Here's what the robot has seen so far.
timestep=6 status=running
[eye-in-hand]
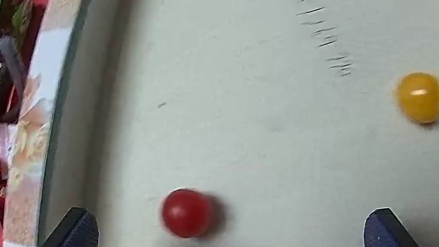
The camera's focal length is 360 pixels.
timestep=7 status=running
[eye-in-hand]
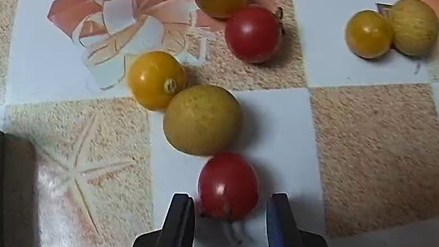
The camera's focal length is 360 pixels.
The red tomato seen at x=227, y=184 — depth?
12.0 centimetres
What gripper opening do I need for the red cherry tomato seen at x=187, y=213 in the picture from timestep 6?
2.1 centimetres
